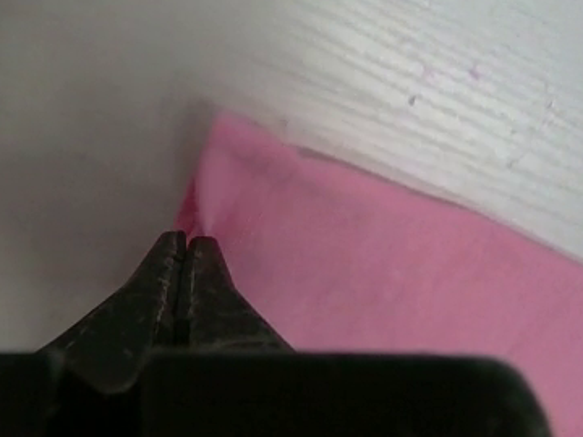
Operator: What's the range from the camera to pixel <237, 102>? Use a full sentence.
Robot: The z-distance from the camera to pixel <237, 102> is 15.1 cm.
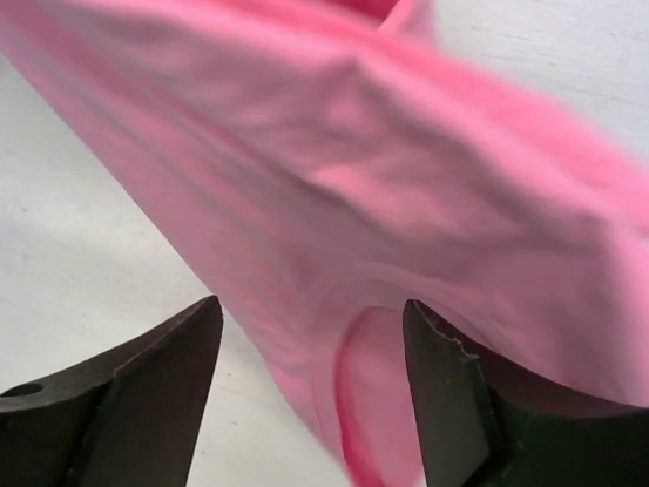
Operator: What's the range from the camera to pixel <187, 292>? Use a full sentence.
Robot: The z-distance from the camera to pixel <187, 292> is 38.1 cm.
